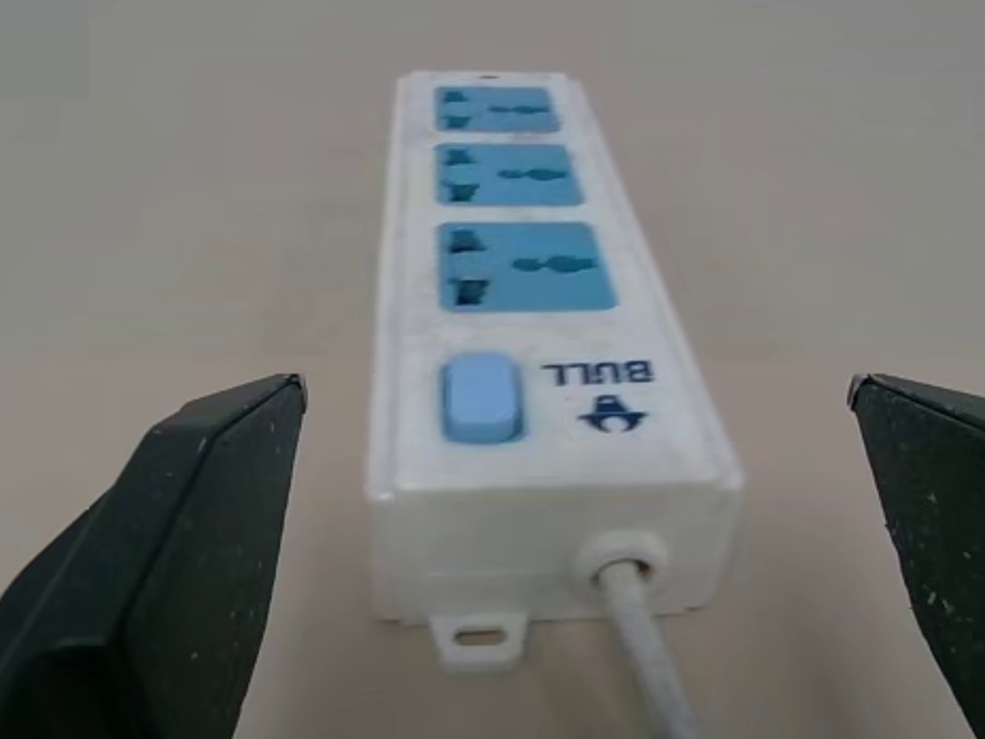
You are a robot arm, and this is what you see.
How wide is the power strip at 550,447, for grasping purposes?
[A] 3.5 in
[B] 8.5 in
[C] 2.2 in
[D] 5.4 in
C
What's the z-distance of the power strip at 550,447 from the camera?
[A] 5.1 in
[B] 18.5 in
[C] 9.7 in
A
